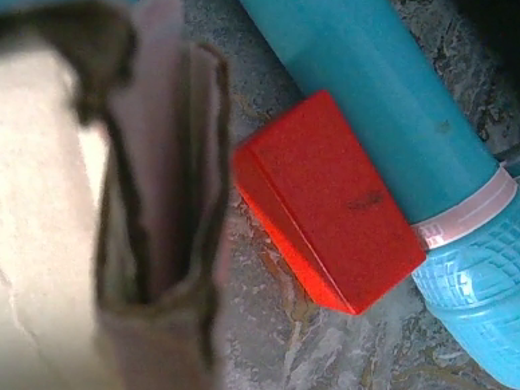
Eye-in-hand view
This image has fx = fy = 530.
Tip to tip, the red block measures about 0.060 m.
From the image, the width of the red block is estimated at 0.037 m.
The depth of the red block is 0.146 m.
